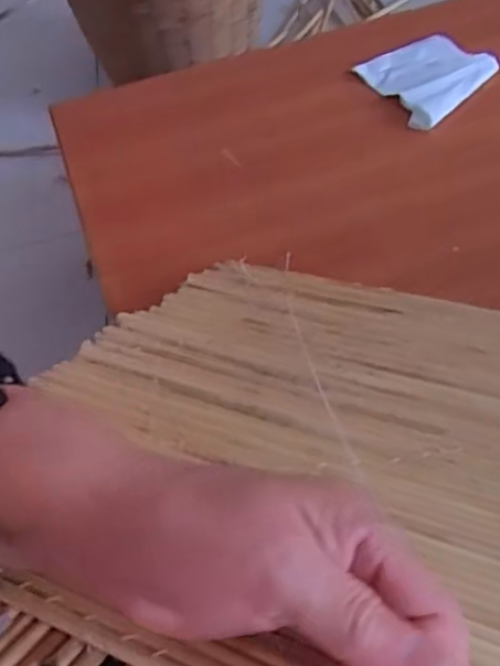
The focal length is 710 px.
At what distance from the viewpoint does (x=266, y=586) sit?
0.195 m

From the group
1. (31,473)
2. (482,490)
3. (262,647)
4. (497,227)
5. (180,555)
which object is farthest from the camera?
(497,227)

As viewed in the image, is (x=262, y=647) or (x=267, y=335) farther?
(x=267, y=335)

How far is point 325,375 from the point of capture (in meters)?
0.484

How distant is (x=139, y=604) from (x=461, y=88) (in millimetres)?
815

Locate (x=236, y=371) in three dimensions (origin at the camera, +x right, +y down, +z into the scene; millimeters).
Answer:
(-9, 26, 483)

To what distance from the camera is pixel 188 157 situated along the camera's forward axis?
0.877m

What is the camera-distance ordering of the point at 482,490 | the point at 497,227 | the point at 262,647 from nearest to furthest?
the point at 262,647 → the point at 482,490 → the point at 497,227

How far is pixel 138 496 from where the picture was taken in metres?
0.222

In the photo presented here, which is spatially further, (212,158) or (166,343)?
(212,158)

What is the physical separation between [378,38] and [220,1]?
443 millimetres

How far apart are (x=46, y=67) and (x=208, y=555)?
1965mm

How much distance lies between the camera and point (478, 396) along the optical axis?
18.41 inches

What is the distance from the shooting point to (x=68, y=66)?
1.898 m

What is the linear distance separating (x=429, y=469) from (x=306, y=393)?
4.05 inches

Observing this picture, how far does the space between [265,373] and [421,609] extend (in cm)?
28.3

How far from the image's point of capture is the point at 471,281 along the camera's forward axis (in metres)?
0.697

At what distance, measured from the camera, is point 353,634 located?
0.193m

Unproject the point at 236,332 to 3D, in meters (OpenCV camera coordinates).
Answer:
(-0.010, 0.000, 0.539)

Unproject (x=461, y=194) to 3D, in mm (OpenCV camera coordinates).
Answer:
(230, -150, 770)

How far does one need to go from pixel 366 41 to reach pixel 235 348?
0.629 metres

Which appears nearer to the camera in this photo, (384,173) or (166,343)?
(166,343)

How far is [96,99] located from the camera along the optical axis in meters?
0.989
